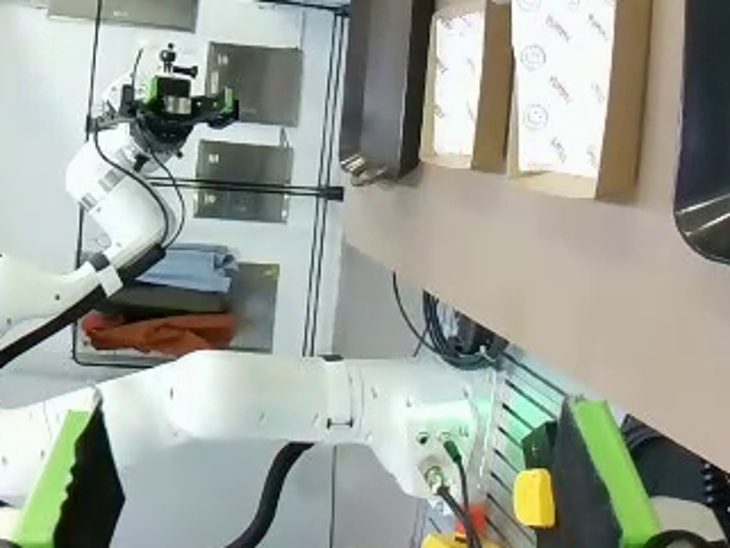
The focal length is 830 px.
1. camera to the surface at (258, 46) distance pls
Depth: 13.5 feet.
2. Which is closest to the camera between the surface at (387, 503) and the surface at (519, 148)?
The surface at (519, 148) is closest.
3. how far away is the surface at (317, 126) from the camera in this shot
Roughly 14.0 feet from the viewpoint.
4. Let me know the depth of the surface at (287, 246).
Maybe 14.3 feet.
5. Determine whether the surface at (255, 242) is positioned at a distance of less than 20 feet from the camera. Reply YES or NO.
YES
